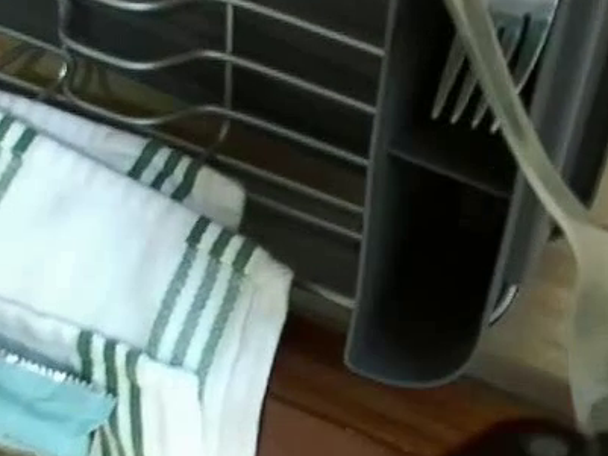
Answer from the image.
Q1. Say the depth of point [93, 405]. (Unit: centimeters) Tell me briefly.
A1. The depth of point [93, 405] is 49.7 centimeters.

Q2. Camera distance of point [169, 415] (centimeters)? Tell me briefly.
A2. Point [169, 415] lies at roughly 49.7 centimeters from the camera.

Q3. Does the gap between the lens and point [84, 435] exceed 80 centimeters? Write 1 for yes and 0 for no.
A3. 0

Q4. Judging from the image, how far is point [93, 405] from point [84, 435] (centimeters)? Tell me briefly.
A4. Point [93, 405] and point [84, 435] sit about 1.3 centimeters from each other.

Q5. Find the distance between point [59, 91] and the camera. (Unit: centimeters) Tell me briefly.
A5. The distance between the lens and point [59, 91] is 57.8 centimeters.

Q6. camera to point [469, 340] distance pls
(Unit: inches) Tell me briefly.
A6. The depth of point [469, 340] is 16.7 inches.

